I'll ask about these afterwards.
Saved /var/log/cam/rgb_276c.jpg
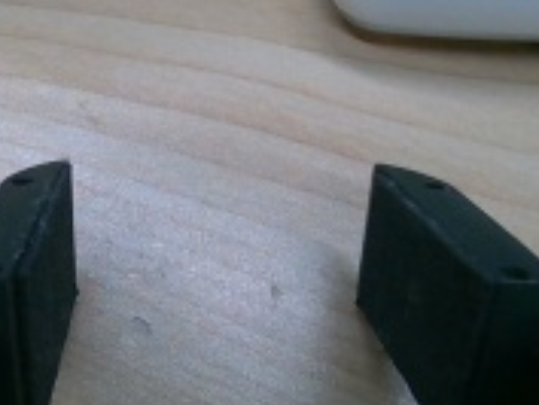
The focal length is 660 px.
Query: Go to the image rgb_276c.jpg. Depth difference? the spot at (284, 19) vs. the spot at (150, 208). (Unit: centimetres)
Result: about 2.6 centimetres
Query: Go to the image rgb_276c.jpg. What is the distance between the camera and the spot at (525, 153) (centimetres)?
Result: about 13.0 centimetres
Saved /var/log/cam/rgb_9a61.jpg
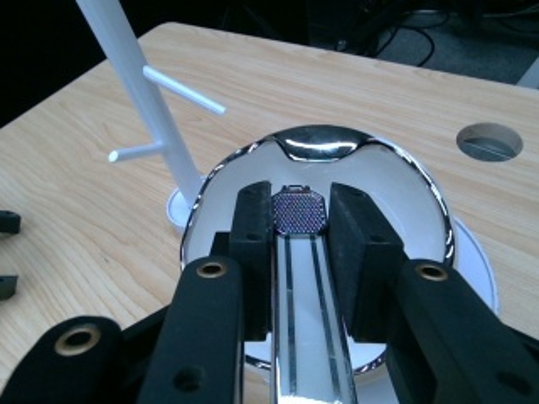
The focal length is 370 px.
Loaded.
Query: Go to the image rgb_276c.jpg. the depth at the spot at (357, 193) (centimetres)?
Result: about 12.1 centimetres
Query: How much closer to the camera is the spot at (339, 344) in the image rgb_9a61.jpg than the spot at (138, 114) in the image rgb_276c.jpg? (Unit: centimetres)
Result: 5.2 centimetres
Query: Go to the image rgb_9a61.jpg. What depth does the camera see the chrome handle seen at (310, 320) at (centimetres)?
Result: about 7.6 centimetres
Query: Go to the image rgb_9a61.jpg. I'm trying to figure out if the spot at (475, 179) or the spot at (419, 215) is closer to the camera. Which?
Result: the spot at (419, 215)
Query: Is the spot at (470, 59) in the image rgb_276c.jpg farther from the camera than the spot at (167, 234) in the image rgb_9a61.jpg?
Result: nope
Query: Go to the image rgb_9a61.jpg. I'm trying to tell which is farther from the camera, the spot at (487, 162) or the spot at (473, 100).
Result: the spot at (473, 100)
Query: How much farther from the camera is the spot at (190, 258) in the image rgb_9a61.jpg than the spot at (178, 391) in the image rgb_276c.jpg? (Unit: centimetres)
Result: 8.9 centimetres
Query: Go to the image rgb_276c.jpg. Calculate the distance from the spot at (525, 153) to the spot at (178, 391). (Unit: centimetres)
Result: about 7.8 centimetres
